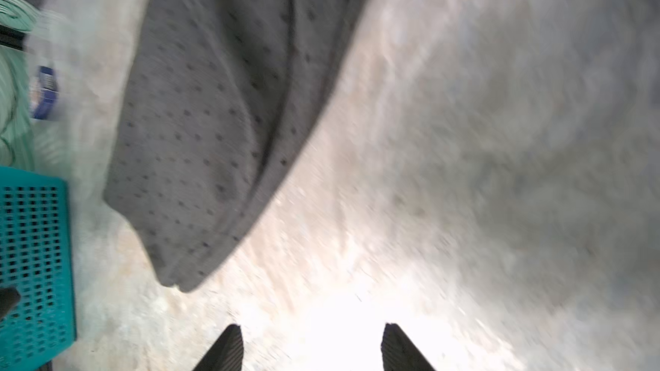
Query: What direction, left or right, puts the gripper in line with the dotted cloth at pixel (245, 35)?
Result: left
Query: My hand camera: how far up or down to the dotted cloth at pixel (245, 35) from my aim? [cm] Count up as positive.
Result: +10.3
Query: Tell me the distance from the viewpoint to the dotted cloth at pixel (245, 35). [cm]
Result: 19.6
